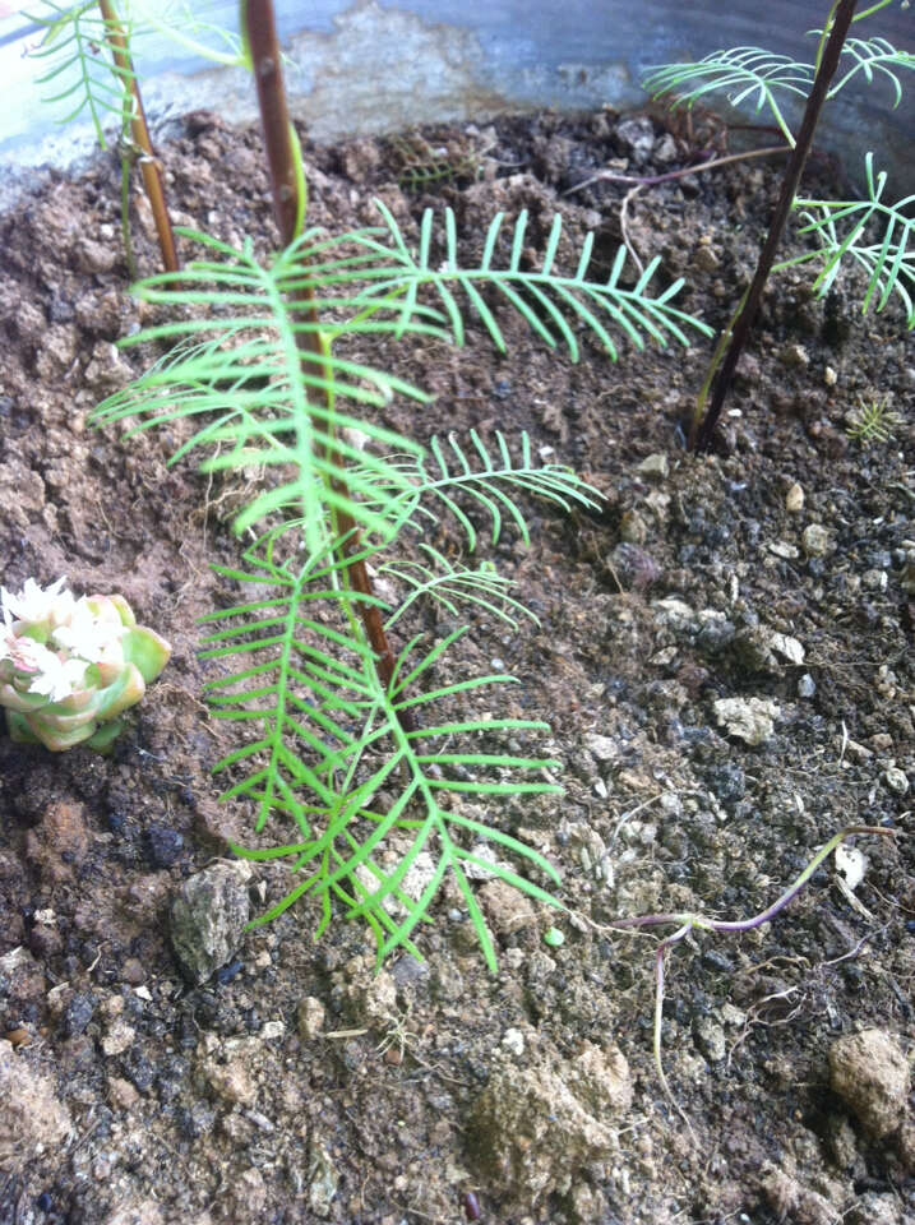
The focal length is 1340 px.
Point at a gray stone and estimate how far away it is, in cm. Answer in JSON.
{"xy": [209, 919], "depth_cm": 21.4}
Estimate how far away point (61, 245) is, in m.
0.292
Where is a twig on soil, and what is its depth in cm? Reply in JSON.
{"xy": [716, 925], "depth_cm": 22.5}
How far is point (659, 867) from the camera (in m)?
0.235
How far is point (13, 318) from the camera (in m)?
0.283
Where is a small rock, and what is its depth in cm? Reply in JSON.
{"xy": [539, 1128], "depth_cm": 20.0}
